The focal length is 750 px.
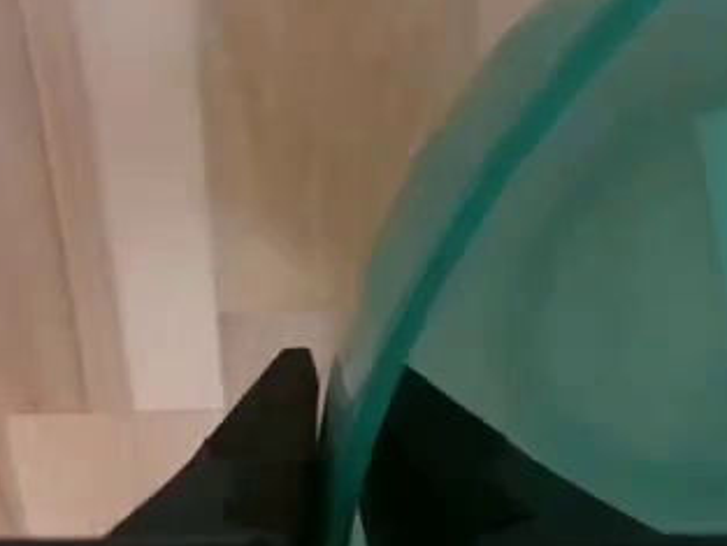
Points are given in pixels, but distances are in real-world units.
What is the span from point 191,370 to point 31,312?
32 mm

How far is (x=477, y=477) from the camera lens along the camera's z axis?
69 millimetres

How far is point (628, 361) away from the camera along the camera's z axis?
0.15 metres

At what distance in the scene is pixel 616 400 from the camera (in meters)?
0.15

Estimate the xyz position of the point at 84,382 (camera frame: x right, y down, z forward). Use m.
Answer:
(-0.055, 0.022, 0.143)

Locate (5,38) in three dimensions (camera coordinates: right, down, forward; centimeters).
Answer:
(-5.8, -3.8, 11.4)

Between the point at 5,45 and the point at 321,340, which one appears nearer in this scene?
the point at 5,45

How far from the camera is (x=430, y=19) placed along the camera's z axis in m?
0.12

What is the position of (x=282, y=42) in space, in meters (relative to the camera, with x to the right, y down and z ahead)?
(-0.013, -0.037, 0.120)

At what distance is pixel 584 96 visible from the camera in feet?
0.42

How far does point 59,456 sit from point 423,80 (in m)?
0.10

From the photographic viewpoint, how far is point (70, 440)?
0.488 feet

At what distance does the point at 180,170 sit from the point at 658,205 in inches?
3.27

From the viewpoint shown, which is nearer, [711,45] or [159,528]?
[159,528]

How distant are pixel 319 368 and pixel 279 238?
28mm

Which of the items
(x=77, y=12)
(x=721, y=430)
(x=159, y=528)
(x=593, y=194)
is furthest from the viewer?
(x=721, y=430)

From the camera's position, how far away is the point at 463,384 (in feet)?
0.46

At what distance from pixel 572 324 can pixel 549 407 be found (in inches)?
0.67

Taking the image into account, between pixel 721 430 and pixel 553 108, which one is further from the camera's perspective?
pixel 721 430

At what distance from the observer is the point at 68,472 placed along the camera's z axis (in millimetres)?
152

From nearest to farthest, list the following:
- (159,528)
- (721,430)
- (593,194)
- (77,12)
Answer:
(159,528) < (77,12) < (593,194) < (721,430)

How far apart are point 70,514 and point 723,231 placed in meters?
0.14

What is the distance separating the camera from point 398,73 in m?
0.12
